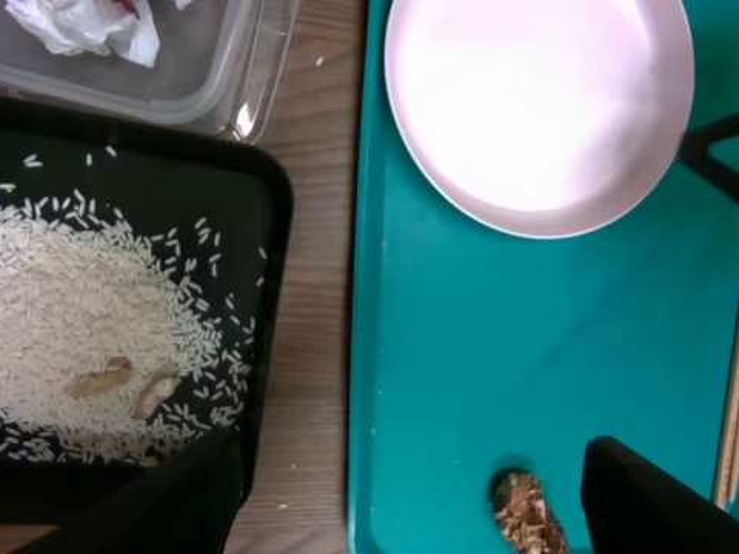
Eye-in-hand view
The separation between the fingertips and the black tray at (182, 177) measures 218 mm.
